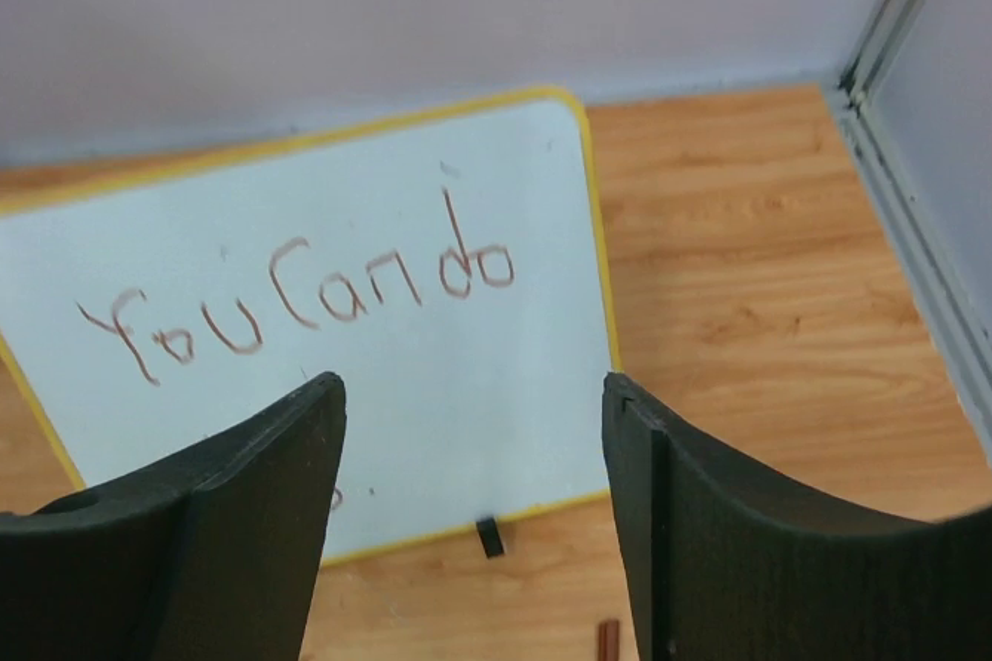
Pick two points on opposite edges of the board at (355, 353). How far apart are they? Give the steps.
Real span ≈ 34.4 cm
Endpoints: (40, 417), (611, 302)
Span in the image = sqrt((611 - 40)^2 + (417 - 302)^2) = 582 px
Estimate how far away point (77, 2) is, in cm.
56.4
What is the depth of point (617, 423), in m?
0.130
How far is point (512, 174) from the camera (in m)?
0.354
